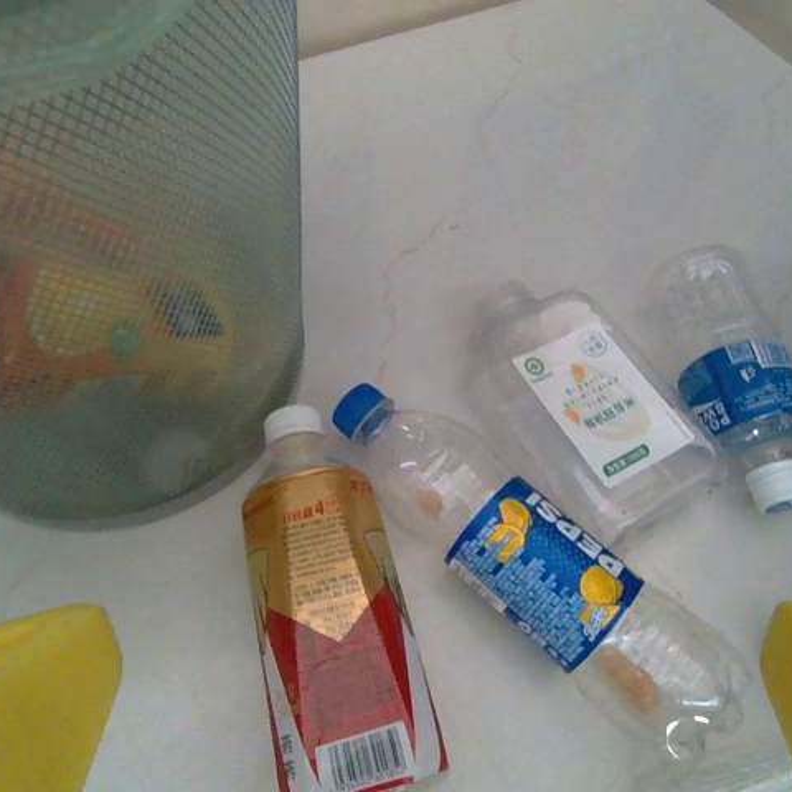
If I drag the white-label bottle located at 603,405 straight away from the red-and-gold bottle located at 334,634, which way does it move in the image, right or left? Right
Sweeping your eyes across this photo in one direction, from which side, left or right, should you start so that the red-and-gold bottle located at 334,634 is seen before the white-label bottle located at 603,405? Left
If you had to nudge the Pepsi bottle located at 545,570 into the gripper's reach, which direction, left or right, in the camera frame would you nudge it? Left
